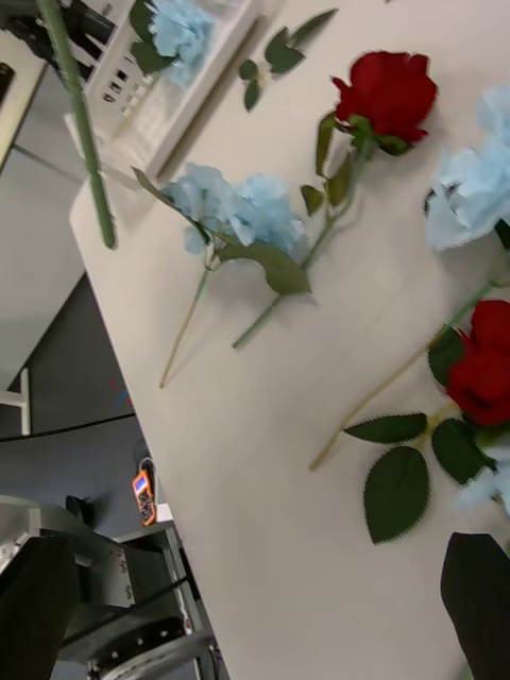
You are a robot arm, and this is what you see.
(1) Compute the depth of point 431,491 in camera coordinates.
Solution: 28.8 cm
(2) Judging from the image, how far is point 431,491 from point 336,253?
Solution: 22.7 cm
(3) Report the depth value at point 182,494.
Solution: 46.1 cm
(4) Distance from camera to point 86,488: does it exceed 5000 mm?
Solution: nope
